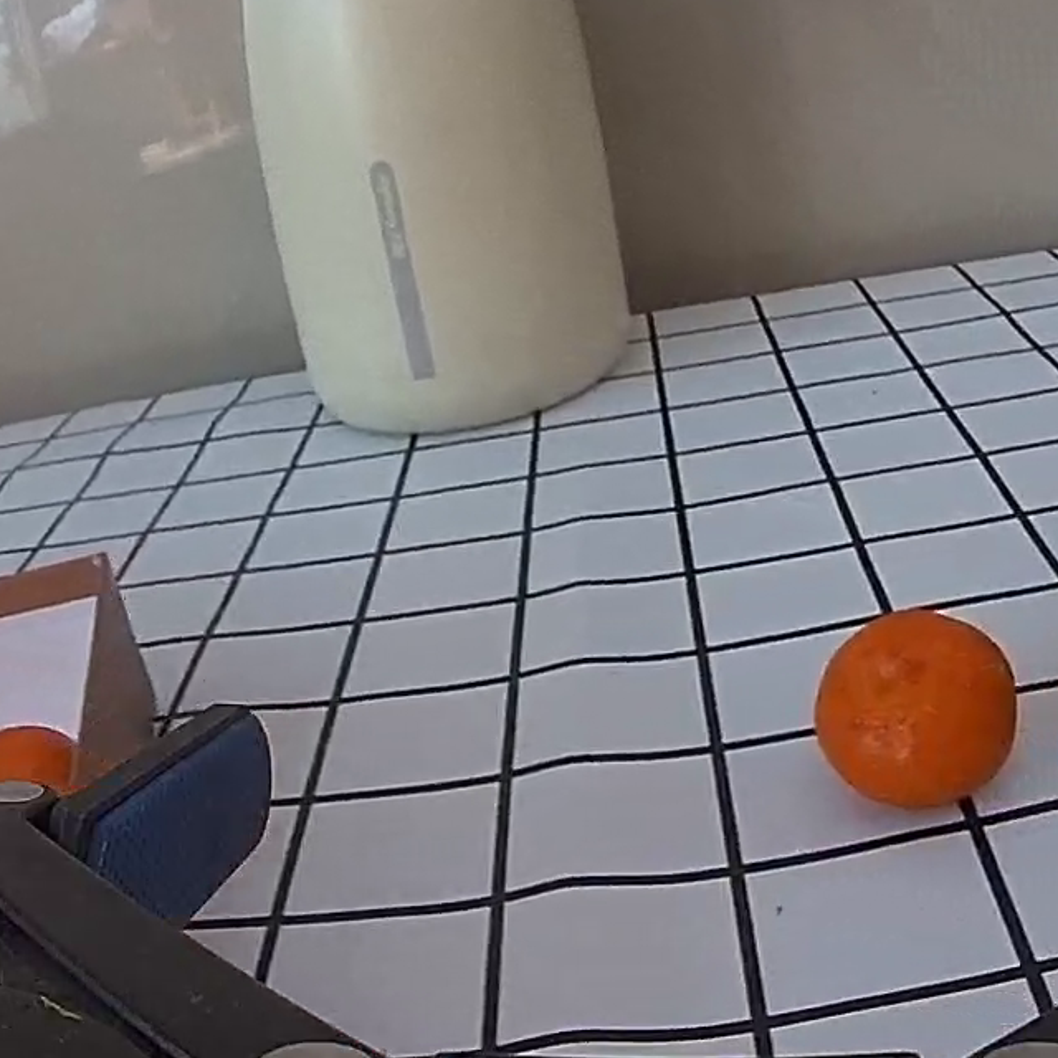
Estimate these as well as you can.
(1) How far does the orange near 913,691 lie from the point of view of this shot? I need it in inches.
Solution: 8.8 in
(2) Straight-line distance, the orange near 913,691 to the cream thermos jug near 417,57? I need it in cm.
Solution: 28.9 cm
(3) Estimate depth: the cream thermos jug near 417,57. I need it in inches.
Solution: 16.1 in
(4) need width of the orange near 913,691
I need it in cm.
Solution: 3.8 cm
